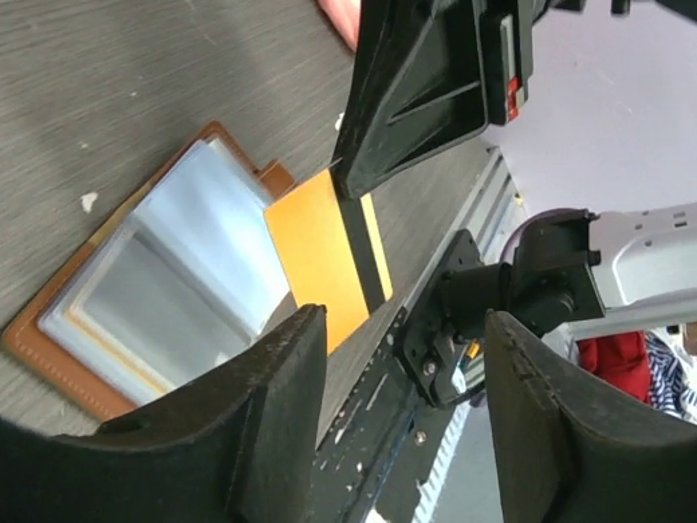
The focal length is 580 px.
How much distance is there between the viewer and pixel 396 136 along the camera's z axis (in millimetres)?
244

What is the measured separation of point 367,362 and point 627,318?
0.245m

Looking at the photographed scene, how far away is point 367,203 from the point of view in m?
0.257

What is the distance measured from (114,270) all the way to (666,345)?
0.847 metres

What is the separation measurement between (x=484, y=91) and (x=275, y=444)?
0.677 ft

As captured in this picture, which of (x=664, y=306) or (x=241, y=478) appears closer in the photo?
(x=241, y=478)

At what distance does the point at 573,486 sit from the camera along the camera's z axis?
6.2 cm

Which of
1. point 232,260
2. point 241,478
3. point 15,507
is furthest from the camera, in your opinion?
point 232,260

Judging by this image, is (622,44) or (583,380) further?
(622,44)

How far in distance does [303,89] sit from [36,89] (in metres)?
0.199

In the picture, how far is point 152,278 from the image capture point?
0.278m

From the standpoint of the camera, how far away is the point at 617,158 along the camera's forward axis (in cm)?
69.6

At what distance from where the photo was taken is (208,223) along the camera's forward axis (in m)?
0.312

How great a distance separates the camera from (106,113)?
296 mm

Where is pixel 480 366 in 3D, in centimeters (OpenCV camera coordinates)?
(12.3, 9.7, 52.8)

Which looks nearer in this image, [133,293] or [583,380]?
[583,380]

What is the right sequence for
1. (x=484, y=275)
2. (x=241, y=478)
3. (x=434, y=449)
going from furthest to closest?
(x=484, y=275) > (x=434, y=449) > (x=241, y=478)

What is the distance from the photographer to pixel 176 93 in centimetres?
33.5

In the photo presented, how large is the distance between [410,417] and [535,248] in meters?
0.166

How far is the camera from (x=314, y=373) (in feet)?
0.419

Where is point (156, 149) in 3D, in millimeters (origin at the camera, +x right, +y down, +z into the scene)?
(-100, -59, 315)

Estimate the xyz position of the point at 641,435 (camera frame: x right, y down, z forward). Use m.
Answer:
(0.033, 0.019, 0.061)

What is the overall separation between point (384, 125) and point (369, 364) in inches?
9.03
